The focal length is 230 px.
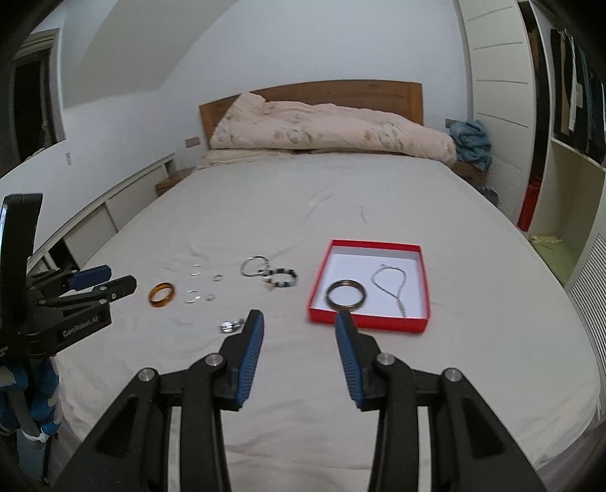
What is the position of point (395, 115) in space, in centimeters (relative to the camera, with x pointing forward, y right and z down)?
(132.6, 67.6, -98.2)

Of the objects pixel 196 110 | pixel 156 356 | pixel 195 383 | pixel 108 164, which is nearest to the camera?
pixel 195 383

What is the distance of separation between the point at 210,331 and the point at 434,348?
0.392 metres

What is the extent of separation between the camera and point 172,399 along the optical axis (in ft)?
0.209

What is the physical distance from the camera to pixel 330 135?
125.2 centimetres

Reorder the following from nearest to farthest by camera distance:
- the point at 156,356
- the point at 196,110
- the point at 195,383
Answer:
the point at 195,383 → the point at 156,356 → the point at 196,110

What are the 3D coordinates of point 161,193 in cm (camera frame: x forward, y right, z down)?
(179.2, -125.6, -55.1)

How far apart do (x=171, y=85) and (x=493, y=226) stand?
251.1 cm

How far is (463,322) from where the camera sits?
0.331 metres

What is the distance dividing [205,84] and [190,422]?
7.296ft

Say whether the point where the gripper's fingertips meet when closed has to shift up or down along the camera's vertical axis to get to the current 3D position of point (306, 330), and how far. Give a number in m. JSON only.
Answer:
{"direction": "down", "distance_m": 0.092}

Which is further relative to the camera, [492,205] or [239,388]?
[492,205]

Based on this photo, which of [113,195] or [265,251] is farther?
[113,195]

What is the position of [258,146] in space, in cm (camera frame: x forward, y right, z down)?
(140.2, -27.5, -71.1)

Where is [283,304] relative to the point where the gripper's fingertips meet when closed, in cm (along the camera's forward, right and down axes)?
(30.5, -3.2, 5.8)

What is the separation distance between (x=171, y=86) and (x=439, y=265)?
7.926 feet

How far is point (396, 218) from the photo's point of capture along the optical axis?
63.8 centimetres

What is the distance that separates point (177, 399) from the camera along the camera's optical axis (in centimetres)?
6.4

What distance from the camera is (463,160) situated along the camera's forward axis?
4.215 feet

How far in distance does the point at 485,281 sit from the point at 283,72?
1.857m

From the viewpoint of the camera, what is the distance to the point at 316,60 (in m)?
1.304

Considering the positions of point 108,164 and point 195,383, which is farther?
point 108,164

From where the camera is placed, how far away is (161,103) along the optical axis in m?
1.583

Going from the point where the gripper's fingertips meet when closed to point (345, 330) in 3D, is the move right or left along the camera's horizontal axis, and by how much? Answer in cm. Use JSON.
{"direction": "right", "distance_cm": 1.9}

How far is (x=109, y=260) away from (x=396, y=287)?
0.950 metres

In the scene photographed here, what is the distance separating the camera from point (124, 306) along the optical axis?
46.6 cm

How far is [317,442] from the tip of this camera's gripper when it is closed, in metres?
0.229
